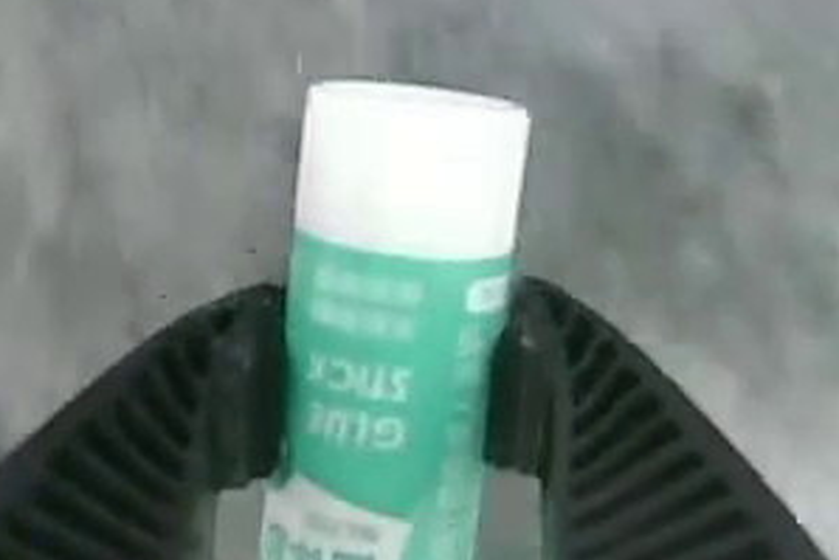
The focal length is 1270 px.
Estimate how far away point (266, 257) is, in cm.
14.0
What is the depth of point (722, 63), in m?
0.13
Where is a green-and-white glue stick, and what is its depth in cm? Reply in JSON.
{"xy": [389, 372], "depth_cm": 11.7}
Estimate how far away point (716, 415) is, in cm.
13.9
